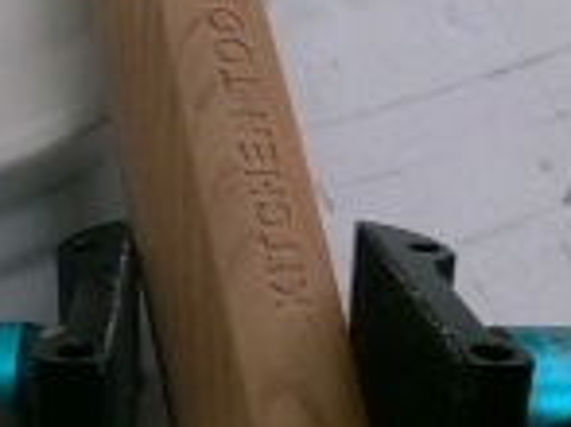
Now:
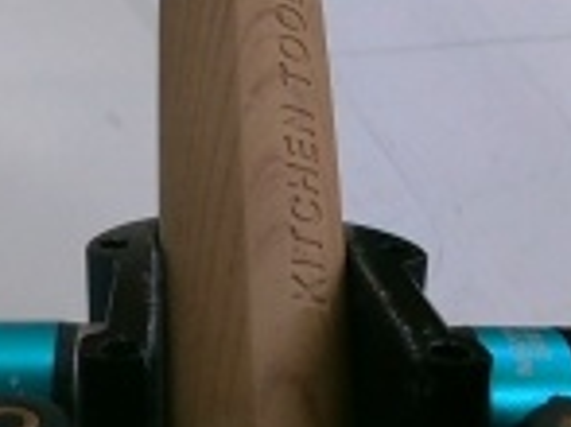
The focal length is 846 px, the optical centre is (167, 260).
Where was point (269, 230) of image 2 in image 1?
moved
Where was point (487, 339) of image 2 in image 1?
on the gripper
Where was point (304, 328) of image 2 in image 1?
moved
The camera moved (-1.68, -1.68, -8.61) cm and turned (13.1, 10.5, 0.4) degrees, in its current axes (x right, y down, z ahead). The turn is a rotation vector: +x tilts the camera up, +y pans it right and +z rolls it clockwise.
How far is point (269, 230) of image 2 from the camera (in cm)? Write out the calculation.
In image 1: it moved, so can't triangulate
Depth ≈ 9.3 cm
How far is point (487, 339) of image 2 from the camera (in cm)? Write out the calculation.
In image 1: it moves with the camera, so can't triangulate
Depth ≈ 7.9 cm
